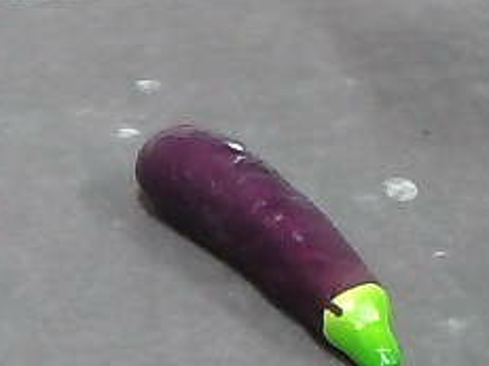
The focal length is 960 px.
the eggplant width	4.0 cm
